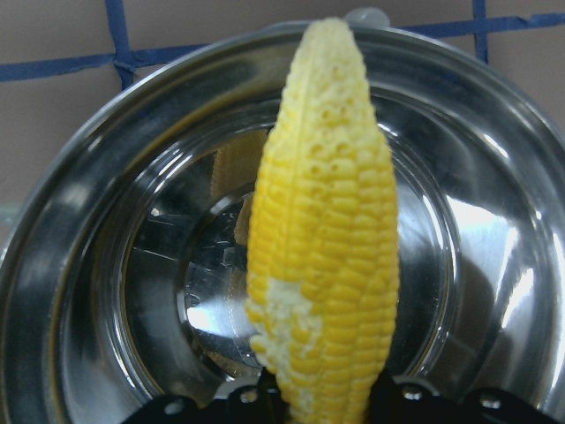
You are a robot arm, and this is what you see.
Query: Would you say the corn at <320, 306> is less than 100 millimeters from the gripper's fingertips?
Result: Yes
